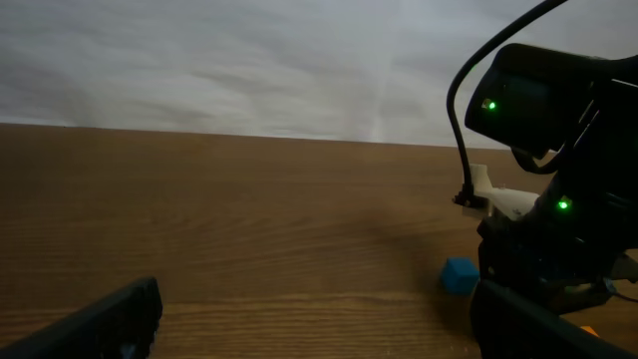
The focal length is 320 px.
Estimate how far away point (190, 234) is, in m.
0.369
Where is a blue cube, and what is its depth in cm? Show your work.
Position in the image: (460, 275)
Edges: (460, 257), (460, 294)
Apparent span = 294 - 257 = 37 px
Physical span ≈ 3.8 cm
Distance = focal length * physical span / apparent span = 320 * 3.8 / 37 = 32.9 cm
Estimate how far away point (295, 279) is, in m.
0.333
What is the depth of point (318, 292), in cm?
32.2
